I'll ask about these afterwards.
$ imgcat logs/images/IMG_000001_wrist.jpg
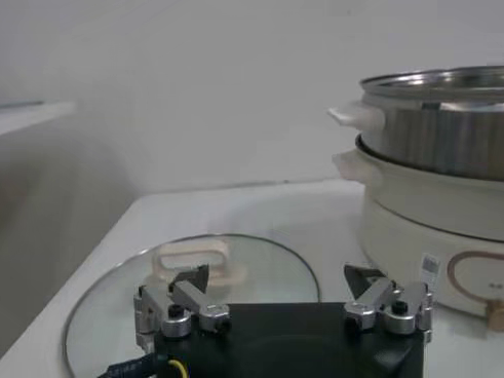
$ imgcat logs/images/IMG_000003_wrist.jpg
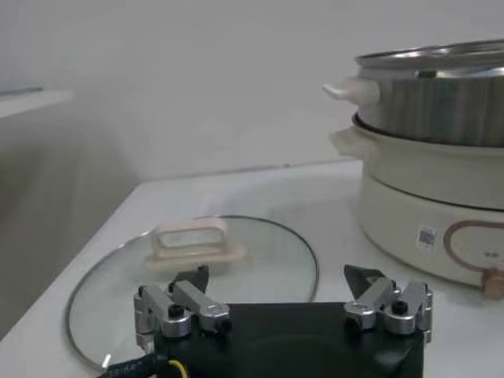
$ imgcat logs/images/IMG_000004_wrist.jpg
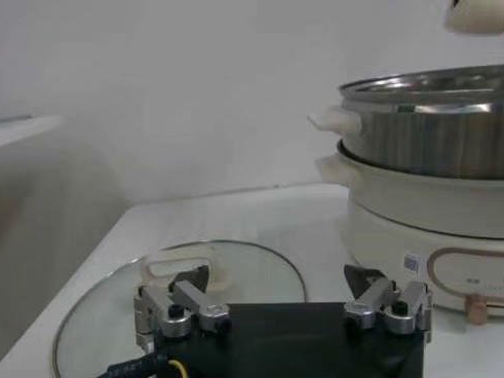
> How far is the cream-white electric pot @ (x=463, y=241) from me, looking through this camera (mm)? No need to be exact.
roughly 300 millimeters
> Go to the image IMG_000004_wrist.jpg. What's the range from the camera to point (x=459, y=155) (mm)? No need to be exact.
roughly 275 millimeters
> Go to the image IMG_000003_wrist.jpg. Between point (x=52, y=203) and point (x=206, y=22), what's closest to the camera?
point (x=206, y=22)
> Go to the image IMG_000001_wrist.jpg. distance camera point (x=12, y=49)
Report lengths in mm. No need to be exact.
roughly 641 millimeters
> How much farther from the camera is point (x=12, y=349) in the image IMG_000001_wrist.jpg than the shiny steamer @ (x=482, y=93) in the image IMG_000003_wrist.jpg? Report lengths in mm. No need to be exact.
90 millimeters
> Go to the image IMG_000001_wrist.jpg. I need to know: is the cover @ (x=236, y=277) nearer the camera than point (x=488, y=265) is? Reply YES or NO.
NO
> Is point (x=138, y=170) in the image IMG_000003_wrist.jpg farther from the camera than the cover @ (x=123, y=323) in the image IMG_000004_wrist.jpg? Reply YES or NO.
YES
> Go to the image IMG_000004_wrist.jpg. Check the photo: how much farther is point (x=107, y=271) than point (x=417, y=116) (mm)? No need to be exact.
roughly 206 millimeters
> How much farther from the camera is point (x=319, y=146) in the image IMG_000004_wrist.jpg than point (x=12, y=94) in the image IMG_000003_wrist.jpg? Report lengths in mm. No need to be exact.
140 millimeters
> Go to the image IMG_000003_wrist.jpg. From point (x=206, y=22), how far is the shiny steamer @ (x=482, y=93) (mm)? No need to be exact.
roughly 517 millimeters
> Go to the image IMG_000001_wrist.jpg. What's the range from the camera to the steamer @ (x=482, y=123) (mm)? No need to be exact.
roughly 258 millimeters
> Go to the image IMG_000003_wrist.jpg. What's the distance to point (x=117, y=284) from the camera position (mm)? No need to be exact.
roughly 399 millimeters
